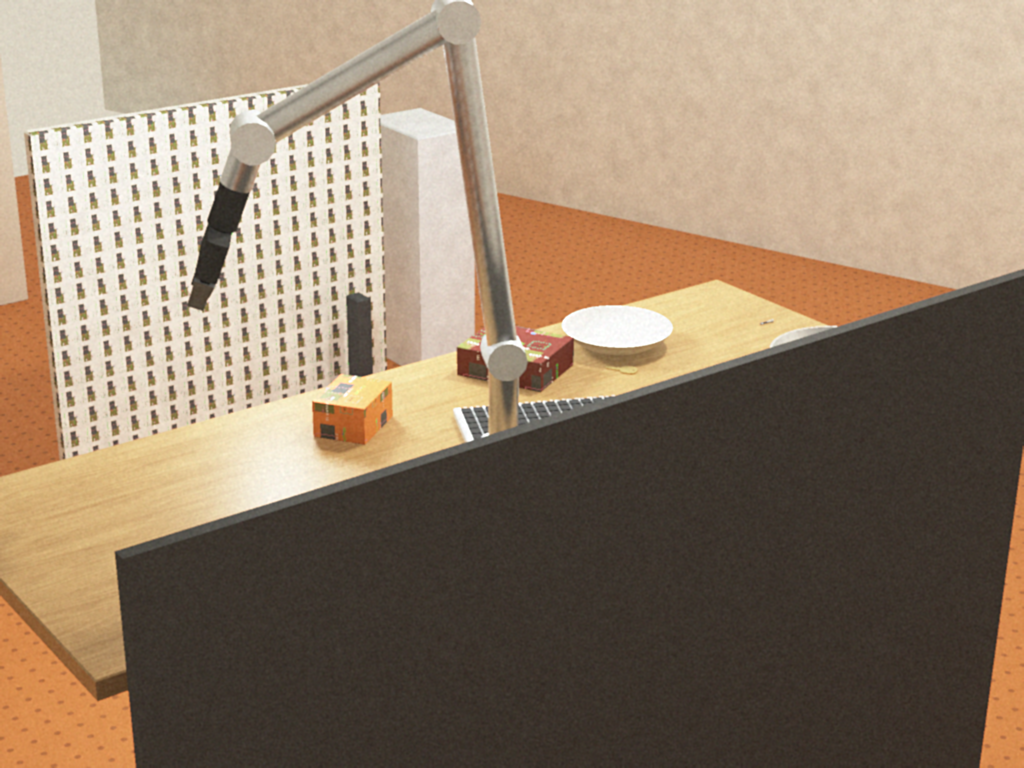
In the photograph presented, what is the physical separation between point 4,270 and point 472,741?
150.66 inches

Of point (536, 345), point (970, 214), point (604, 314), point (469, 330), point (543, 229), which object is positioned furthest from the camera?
point (543, 229)

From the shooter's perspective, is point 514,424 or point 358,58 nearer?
point 358,58

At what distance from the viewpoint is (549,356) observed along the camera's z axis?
2803 millimetres

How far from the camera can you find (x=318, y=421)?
2628 mm

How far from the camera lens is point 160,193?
4.00m

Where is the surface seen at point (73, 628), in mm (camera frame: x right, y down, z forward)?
(-537, 299, 2140)

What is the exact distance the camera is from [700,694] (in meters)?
2.50

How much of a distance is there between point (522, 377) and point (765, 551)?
53.1 centimetres

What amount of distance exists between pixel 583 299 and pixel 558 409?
3071 mm

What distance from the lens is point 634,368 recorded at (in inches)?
113.42

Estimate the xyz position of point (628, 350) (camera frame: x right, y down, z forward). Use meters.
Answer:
(0.193, -0.055, 2.892)

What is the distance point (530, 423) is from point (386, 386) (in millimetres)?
567

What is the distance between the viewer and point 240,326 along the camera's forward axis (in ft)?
13.96

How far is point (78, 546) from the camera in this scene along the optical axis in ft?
7.64

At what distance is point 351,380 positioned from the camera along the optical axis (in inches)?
105.87

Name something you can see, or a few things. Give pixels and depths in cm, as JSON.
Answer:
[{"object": "box", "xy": [352, 409], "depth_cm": 260.0}]

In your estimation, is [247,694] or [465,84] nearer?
[247,694]
